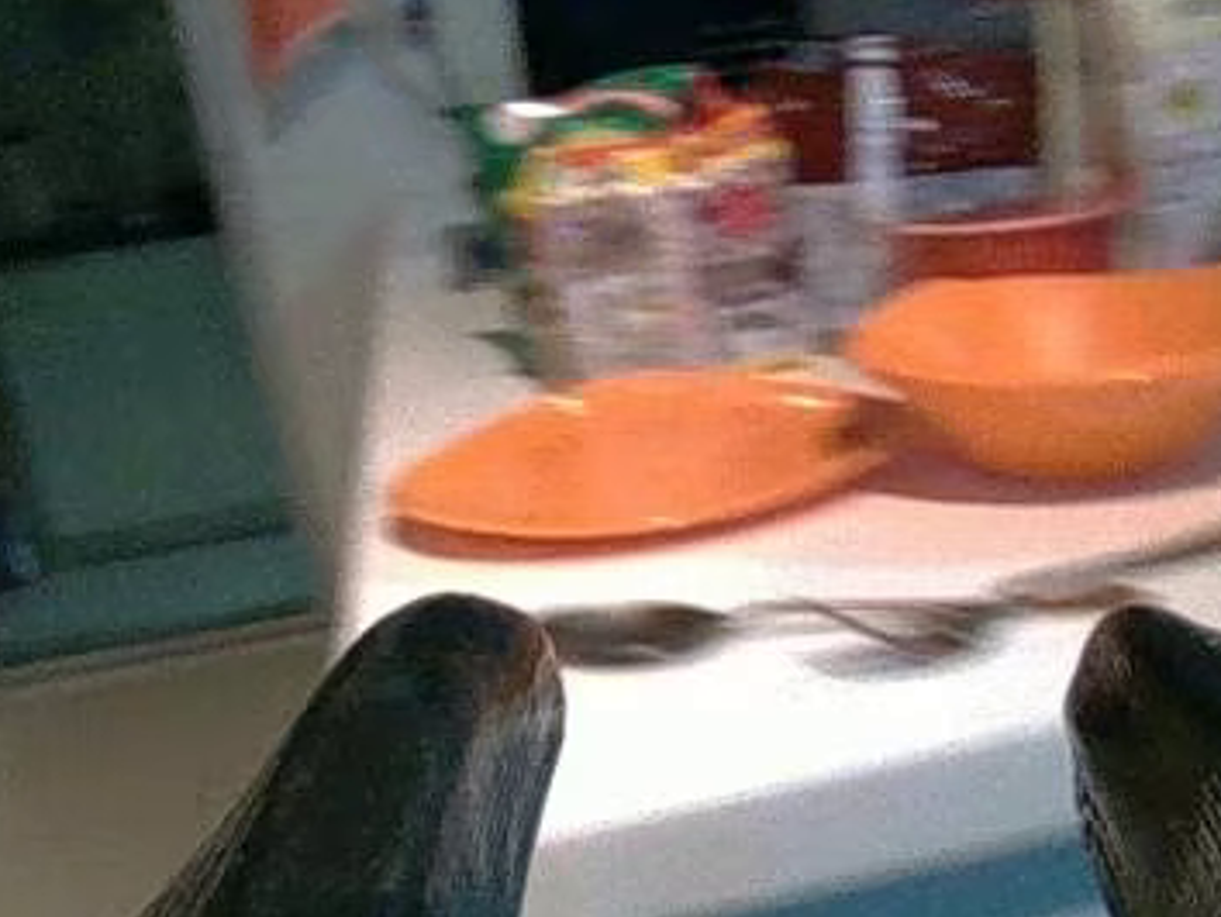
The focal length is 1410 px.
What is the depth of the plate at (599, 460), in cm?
64.2
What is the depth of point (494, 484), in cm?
62.9
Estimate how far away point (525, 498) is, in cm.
61.0
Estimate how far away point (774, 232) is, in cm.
76.7
